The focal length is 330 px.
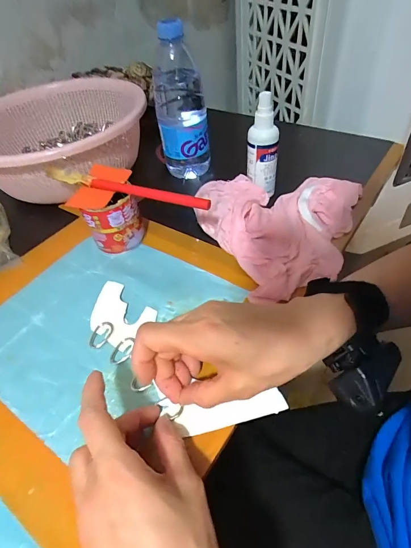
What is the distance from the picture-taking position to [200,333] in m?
0.219

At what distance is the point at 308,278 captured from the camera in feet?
1.138

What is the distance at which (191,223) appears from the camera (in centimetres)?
43.4

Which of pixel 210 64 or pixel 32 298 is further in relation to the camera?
pixel 210 64

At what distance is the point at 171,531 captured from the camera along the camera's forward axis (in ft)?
0.568

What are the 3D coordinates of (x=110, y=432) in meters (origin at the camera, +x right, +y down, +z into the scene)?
(-0.057, 0.096, 0.200)

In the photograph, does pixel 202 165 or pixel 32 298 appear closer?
pixel 32 298

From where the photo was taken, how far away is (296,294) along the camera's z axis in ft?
1.104

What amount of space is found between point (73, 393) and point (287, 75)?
0.801 meters

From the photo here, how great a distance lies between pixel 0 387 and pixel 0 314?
92 millimetres

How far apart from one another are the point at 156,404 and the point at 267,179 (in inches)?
12.37

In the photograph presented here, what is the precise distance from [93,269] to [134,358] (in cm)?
19.1

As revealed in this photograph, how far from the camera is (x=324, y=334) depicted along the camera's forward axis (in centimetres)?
23.2

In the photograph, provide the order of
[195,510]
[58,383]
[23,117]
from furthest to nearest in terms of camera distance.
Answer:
[23,117], [58,383], [195,510]

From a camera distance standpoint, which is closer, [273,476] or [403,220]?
[273,476]

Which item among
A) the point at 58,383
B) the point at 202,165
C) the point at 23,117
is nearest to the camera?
the point at 58,383

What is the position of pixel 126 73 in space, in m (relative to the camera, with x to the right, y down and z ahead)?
(-0.154, -0.392, 0.644)

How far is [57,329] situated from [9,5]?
560 millimetres

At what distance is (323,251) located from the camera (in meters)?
0.376

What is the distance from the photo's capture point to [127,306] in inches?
13.87

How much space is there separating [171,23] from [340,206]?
30.4cm

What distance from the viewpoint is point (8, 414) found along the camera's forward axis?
28.5cm

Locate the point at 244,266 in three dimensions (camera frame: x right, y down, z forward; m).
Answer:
(0.043, -0.008, 0.362)
